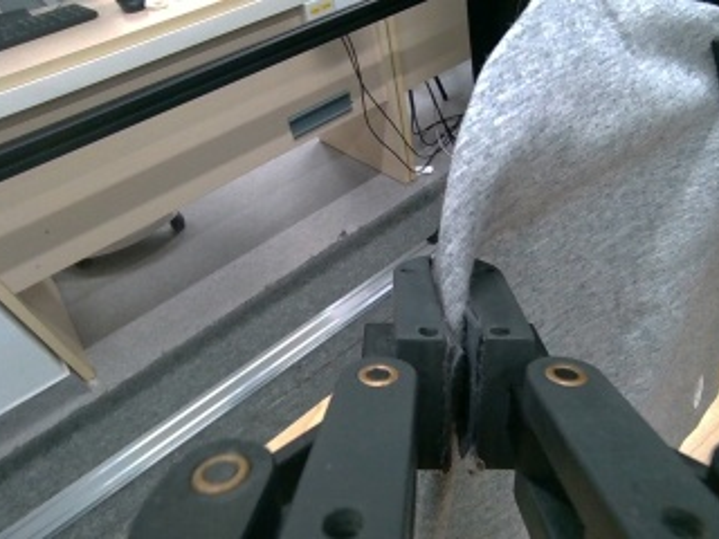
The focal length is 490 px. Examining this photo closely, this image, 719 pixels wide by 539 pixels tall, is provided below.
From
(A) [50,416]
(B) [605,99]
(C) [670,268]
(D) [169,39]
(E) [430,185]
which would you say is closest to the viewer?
(B) [605,99]

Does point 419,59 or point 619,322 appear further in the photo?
point 419,59

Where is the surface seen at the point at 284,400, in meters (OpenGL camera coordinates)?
(-0.177, -0.314, -1.179)

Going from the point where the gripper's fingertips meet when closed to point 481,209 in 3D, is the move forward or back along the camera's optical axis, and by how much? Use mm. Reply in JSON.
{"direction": "back", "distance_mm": 22}

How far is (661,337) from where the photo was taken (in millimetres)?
157

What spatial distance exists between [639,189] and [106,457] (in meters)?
1.309

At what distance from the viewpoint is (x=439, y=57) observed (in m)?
1.600

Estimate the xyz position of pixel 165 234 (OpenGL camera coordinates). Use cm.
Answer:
(-68.4, 12.3, -177.8)

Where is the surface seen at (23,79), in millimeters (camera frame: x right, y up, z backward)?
(-636, 361, -969)

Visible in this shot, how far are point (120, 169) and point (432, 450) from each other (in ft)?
4.094

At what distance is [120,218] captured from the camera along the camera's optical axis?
1.217m

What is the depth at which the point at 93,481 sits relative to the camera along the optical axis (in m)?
1.123

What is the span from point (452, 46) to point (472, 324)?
1.732 m

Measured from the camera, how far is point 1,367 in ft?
3.862

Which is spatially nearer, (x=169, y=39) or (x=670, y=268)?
(x=670, y=268)

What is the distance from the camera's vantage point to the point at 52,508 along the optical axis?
3.598 ft

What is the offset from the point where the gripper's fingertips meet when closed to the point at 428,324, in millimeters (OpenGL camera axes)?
(-6, -2, 30)

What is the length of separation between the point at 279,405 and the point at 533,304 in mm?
1111

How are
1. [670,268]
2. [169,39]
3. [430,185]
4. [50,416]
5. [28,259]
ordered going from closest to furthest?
[670,268], [169,39], [28,259], [50,416], [430,185]

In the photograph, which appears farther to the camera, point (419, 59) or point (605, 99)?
point (419, 59)

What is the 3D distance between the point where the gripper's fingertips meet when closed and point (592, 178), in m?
0.049

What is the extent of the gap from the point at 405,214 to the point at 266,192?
573 mm

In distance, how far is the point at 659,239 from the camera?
0.460 feet

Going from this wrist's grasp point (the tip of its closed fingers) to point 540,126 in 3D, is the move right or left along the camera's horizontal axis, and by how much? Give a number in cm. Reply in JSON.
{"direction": "right", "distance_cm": 1.7}

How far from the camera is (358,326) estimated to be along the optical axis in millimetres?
1291

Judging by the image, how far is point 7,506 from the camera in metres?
1.125

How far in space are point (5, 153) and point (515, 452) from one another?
0.864 m
